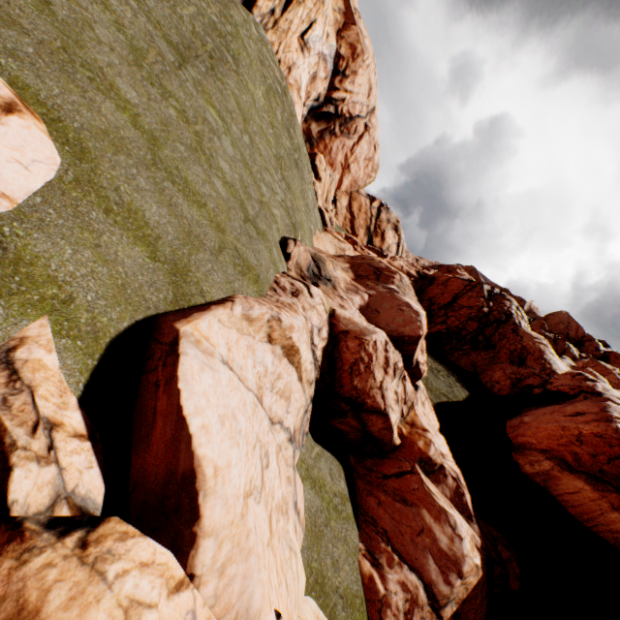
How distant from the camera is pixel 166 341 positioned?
621 cm

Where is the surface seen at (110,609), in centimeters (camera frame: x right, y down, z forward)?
(-185, 278, 287)

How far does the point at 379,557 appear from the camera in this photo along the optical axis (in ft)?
37.4

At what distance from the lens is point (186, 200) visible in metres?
9.60

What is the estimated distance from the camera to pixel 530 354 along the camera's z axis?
33438mm

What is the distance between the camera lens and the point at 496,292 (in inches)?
1574

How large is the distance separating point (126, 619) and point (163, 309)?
18.0ft

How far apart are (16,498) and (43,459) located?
475mm

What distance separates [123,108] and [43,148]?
12.5ft

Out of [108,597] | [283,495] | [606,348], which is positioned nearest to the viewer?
[108,597]

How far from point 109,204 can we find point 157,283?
1966 millimetres

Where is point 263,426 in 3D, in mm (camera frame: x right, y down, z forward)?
(-1278, 3174, 8430)

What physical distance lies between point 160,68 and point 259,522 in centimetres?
1530

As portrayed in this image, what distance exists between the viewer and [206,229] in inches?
391

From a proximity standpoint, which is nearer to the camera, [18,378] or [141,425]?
[18,378]

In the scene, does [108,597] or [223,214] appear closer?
[108,597]

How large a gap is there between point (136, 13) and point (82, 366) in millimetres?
14173

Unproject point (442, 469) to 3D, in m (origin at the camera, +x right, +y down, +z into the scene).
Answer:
(6.28, 7.57, 14.73)

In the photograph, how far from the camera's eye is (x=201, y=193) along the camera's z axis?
10578 millimetres

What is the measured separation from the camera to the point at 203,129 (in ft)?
41.6

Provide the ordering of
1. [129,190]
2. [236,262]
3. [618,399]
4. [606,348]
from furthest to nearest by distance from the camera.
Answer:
[606,348], [618,399], [236,262], [129,190]

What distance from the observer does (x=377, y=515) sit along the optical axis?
1258 centimetres

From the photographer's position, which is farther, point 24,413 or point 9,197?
point 9,197
